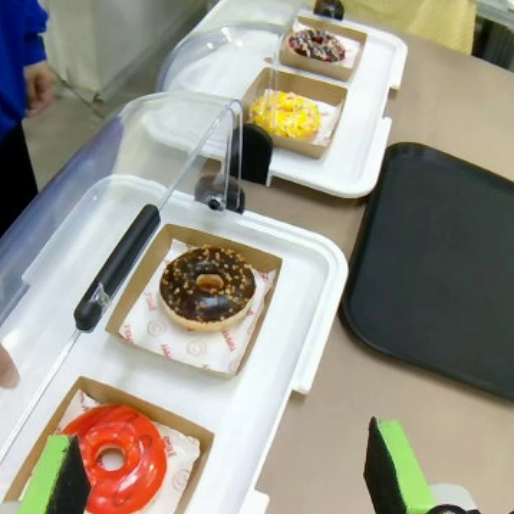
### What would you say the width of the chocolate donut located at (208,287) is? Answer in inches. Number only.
3.6

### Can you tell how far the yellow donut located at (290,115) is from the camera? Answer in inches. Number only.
25.6

